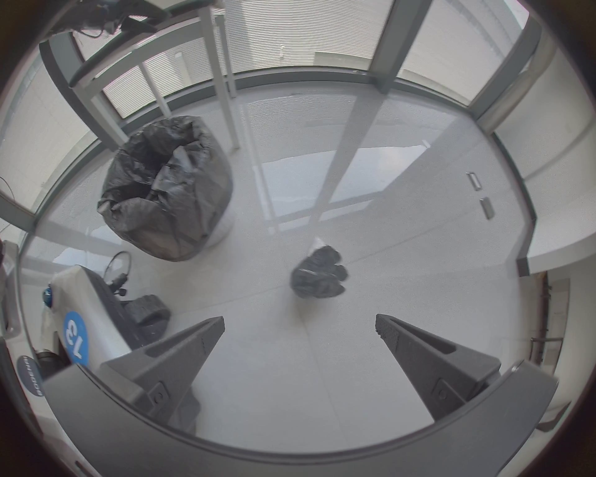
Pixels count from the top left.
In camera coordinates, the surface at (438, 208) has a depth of 48.1 cm.
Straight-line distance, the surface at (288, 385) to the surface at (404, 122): 114.6 cm.
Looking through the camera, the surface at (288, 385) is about 31.2 cm away.
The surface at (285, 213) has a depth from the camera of 43.0 cm.
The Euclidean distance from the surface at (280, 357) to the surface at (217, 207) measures 36.0 cm.
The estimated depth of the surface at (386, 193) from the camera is 47.4 cm.
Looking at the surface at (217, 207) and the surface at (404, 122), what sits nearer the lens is the surface at (217, 207).
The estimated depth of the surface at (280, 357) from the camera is 33.3 cm.
